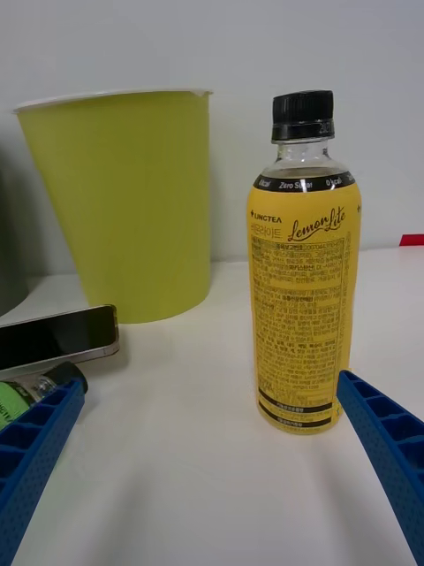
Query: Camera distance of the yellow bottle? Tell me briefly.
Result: I'd say 17.0 centimeters.
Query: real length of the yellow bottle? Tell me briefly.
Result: Estimated 20.3 centimeters.
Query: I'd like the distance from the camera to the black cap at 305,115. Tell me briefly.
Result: Depth: 16.3 centimeters.
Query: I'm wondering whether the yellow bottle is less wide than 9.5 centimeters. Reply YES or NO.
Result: YES.
